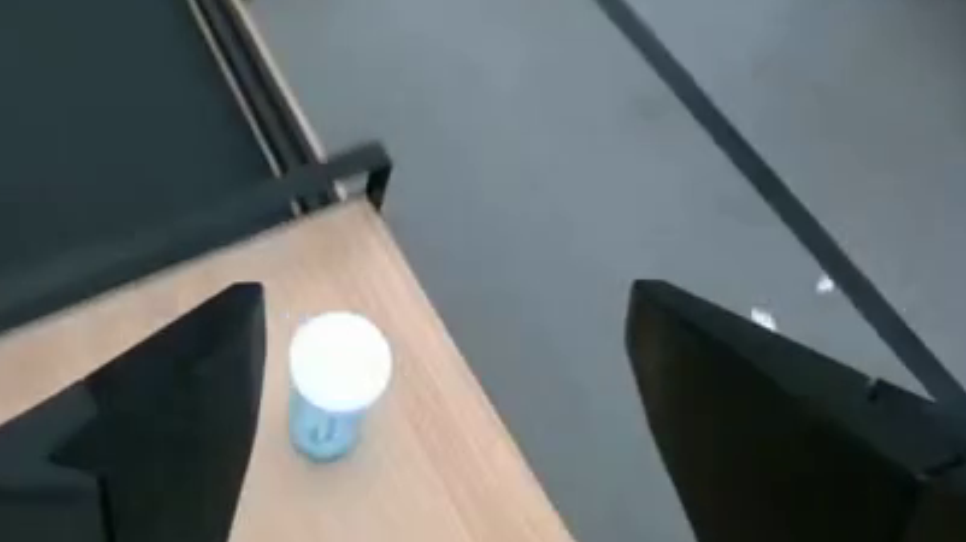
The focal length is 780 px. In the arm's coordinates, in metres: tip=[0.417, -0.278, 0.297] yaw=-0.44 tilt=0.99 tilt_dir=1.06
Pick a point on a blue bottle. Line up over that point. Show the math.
Blue bottle: at (338, 384)
Spot straight below the gripper: (347, 538)
Offset right in the image ≈ -0.008 m
Offset up in the image ≈ 0.025 m
Image right, in the arm's axes = (cos(yaw), sin(yaw)) = (cos(-0.44), sin(-0.44)) = (0.905, -0.426)
Image up, in the arm's axes = (-sin(yaw), cos(yaw)) = (0.426, 0.905)
Move = offset right × image right + offset up × image up = -0.008 × (0.905, -0.426) + 0.025 × (0.426, 0.905) = (0.003, 0.026) m
New position = tip + move = (0.417, -0.278) + (0.003, 0.026) = (0.420, -0.252) m
Length of the move = √(0.003² + 0.026²) = 0.026 m
Lined up before the move (within 0.02 m)? 0.026 ≥ 0.02, so no
